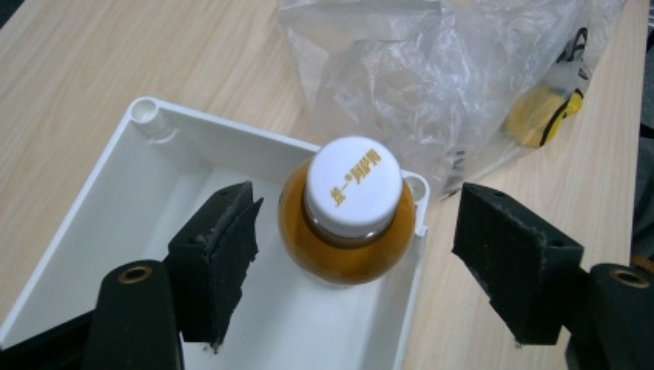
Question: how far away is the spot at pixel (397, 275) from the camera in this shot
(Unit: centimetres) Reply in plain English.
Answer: It's roughly 24.6 cm from the lens.

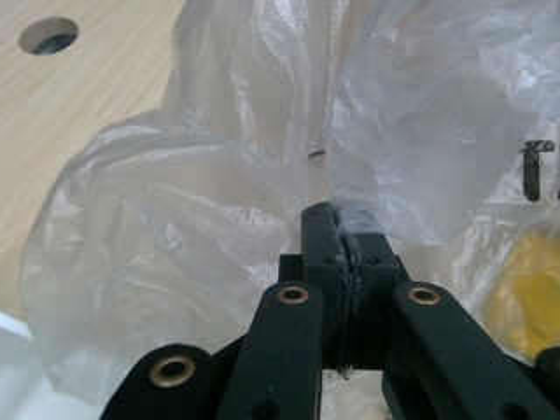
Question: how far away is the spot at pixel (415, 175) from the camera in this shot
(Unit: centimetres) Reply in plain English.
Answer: It's roughly 15.2 cm from the lens.

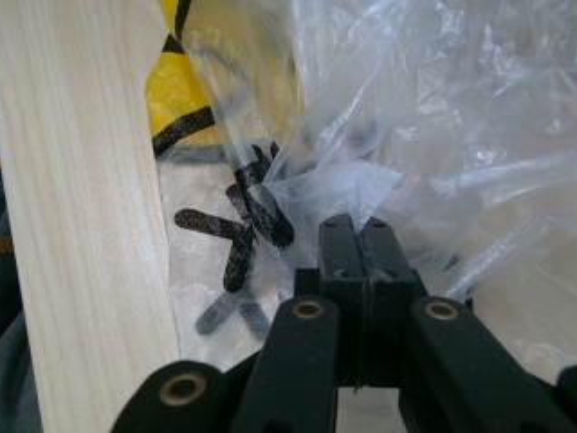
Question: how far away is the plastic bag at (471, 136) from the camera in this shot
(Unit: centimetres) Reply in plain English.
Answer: It's roughly 11.2 cm from the lens.

